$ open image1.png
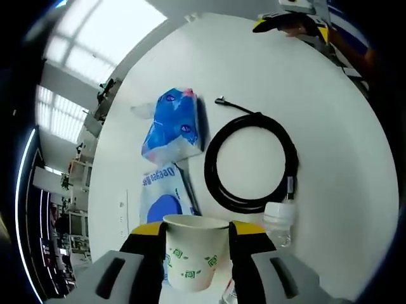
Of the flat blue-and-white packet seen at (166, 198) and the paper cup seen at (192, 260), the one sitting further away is the flat blue-and-white packet.
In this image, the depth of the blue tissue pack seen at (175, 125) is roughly 7.5 inches.
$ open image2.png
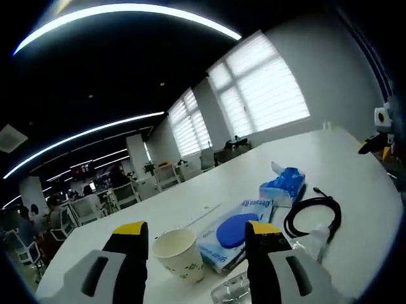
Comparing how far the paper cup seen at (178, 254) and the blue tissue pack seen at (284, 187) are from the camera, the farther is the blue tissue pack.
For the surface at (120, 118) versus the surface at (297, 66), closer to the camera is the surface at (297, 66).
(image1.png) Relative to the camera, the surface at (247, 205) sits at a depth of 5.8 inches.
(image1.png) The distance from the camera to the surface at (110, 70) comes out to 58.3 inches.
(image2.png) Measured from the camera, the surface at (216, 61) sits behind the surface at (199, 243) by 93.1 inches.
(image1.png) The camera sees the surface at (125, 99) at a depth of 25.5 inches.
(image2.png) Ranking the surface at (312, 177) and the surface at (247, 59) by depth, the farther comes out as the surface at (247, 59).
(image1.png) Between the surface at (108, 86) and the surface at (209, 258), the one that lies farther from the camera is the surface at (108, 86).
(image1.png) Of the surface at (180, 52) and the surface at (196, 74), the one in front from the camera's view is the surface at (196, 74).
